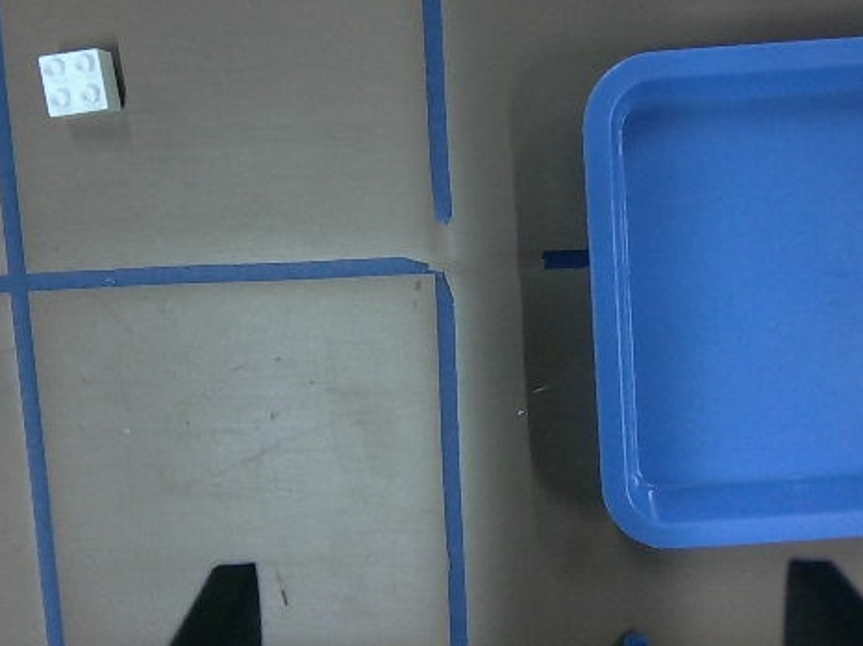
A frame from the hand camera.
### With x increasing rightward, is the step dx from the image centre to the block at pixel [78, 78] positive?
no

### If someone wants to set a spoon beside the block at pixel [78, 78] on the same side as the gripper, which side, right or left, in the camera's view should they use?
right

